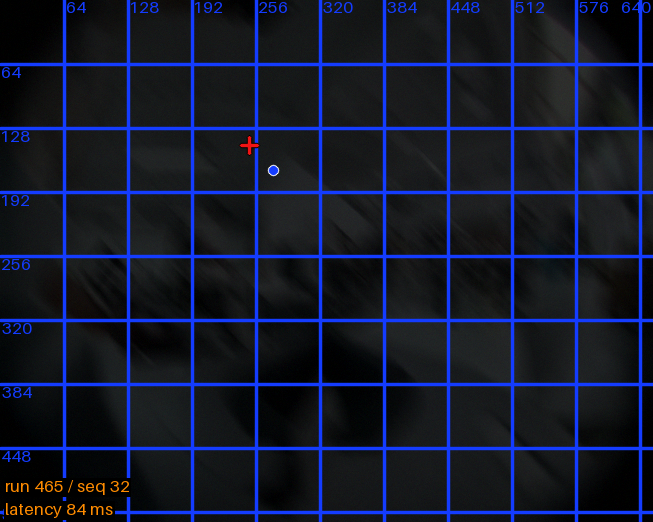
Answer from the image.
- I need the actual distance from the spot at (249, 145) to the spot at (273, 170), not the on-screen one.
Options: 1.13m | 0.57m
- 0.57m
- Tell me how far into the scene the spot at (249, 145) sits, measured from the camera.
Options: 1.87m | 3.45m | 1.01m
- 1.87m
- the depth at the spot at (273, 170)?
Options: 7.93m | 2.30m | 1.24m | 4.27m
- 2.30m
